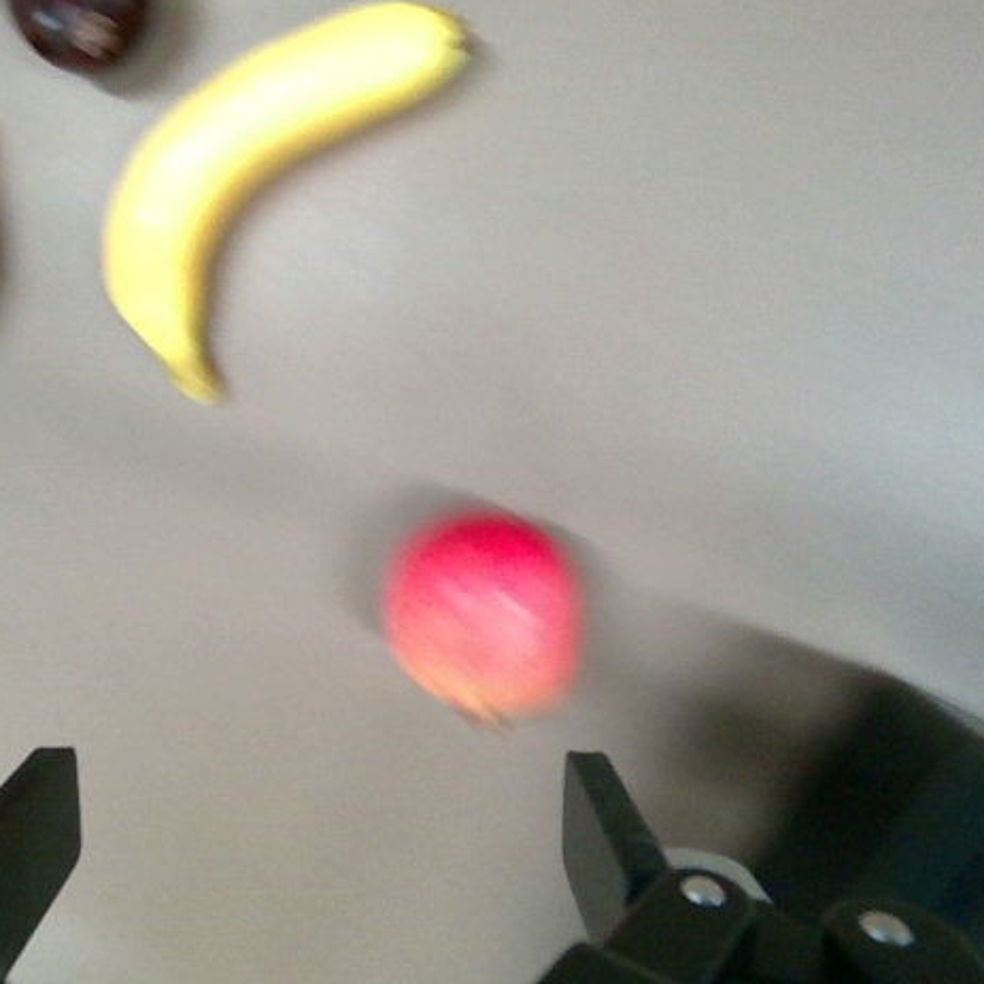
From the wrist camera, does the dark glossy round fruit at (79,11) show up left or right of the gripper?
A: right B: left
B
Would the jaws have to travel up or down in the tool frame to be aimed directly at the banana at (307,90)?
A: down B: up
B
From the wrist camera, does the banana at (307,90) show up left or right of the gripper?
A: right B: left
B
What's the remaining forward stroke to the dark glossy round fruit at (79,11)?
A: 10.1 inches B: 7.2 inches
B
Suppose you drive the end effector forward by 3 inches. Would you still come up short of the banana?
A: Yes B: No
A
